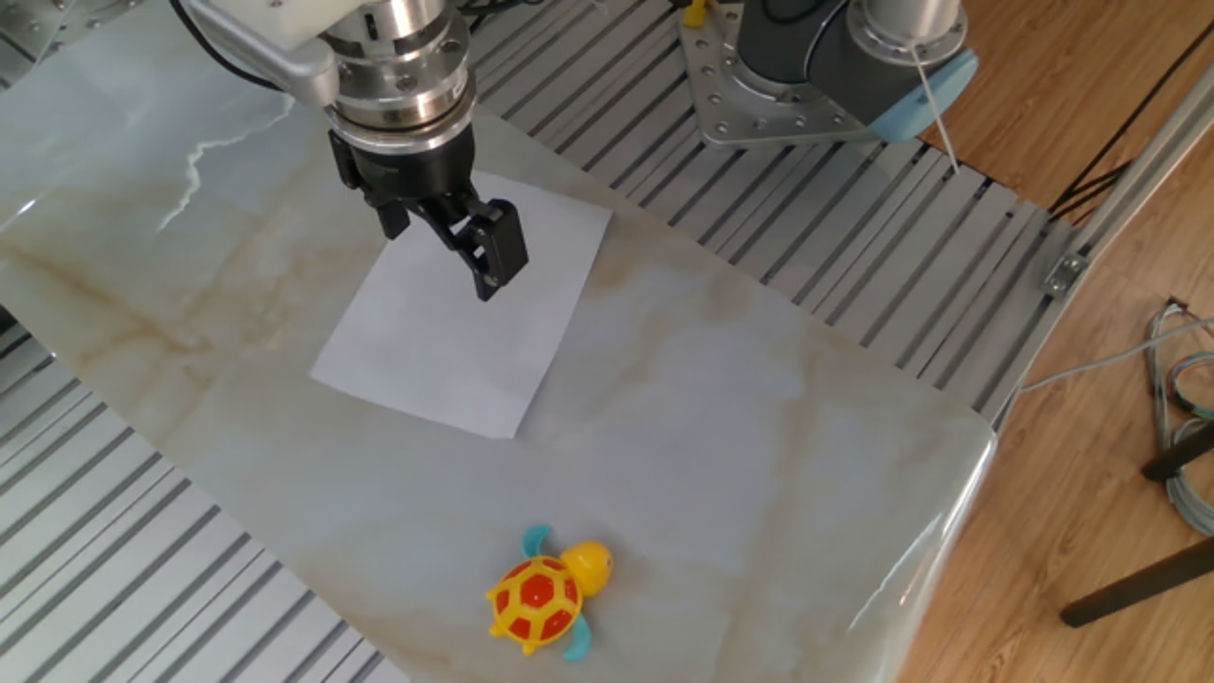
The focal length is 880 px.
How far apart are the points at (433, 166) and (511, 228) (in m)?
0.07
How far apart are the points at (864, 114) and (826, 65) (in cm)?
6.5
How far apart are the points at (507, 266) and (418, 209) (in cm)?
6.8
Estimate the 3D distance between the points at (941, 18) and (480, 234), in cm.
50.1
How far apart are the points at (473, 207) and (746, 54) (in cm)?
56.4
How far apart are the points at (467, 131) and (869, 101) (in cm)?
51.2
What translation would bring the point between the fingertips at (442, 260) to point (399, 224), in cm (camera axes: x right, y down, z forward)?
-3.4, -2.8, 0.6
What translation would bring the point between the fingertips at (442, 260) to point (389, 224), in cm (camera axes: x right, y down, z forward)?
-3.9, -2.6, -0.4
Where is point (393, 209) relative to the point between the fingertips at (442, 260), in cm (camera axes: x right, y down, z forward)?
-3.4, -3.7, -1.0
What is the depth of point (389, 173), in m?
0.52
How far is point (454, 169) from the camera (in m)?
0.53
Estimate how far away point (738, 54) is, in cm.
101.7
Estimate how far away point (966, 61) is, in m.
0.85
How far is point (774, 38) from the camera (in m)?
0.94
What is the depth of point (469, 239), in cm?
58.2
